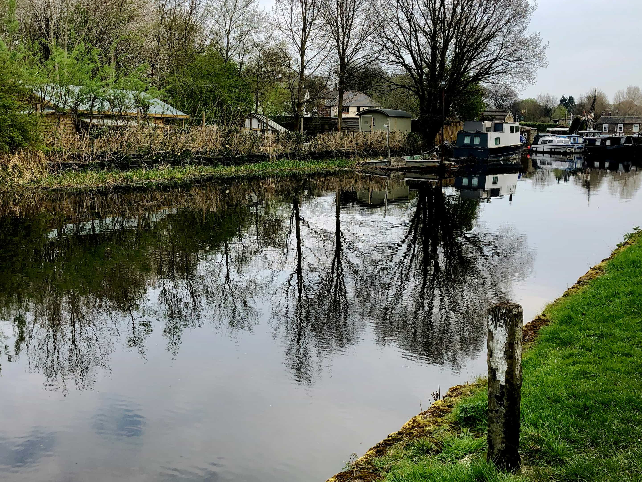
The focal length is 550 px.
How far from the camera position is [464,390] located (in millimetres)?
5658

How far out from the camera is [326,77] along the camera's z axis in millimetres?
38974

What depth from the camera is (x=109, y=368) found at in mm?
6455

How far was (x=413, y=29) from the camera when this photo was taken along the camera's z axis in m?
39.6

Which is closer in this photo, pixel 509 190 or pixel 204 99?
pixel 509 190

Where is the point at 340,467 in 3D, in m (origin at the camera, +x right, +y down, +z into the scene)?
(0.16, 1.87, 4.70)

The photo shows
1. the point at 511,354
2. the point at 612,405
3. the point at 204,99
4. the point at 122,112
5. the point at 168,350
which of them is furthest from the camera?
the point at 204,99

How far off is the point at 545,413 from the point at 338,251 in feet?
27.8

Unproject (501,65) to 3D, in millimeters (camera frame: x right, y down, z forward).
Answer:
(13031, -12696, 39785)

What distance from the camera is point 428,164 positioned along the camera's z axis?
35.0 m

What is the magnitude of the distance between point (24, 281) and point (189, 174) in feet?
56.1

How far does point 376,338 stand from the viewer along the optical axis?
7.58 m

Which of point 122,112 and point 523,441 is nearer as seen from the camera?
point 523,441

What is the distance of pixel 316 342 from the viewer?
7.44 meters

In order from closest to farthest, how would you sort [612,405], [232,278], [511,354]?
[511,354] < [612,405] < [232,278]

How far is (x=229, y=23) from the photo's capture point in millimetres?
43192

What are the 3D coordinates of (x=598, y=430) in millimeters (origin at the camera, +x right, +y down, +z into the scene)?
(2099, 1428, 4327)

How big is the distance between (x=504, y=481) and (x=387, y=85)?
140 feet

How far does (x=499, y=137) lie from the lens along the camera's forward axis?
40.7 metres

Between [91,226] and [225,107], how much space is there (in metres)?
21.7

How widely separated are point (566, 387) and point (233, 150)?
26.3 meters

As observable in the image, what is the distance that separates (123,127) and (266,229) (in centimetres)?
1425

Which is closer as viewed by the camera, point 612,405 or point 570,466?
point 570,466
